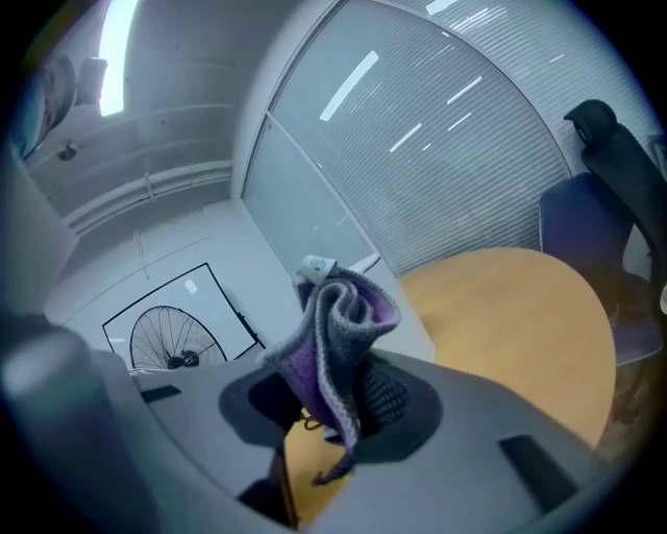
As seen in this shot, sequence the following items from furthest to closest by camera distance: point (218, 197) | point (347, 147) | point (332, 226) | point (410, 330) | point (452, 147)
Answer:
point (218, 197), point (332, 226), point (347, 147), point (452, 147), point (410, 330)

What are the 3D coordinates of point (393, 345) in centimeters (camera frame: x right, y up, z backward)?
(10.3, -13.8, -24.7)

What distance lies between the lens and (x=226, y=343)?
118.5 centimetres

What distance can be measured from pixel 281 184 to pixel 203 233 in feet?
4.20

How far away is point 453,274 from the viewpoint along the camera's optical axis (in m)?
0.53

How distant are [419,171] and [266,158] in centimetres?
131.2

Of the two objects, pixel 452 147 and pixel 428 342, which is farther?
pixel 452 147

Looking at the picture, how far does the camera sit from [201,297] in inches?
46.86

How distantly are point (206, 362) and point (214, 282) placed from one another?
2.604 ft

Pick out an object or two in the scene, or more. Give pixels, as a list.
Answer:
- folded purple-grey cloth (338,334)

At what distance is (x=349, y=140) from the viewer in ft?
2.48

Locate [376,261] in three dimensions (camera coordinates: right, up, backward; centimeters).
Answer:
(7.4, 0.8, -26.6)

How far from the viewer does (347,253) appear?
3.725 ft

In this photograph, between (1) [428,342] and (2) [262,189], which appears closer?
(1) [428,342]

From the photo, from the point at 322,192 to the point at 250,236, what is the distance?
1.24m

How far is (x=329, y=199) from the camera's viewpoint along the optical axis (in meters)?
1.02

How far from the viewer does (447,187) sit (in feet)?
1.92

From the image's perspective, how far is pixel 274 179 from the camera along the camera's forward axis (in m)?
1.28
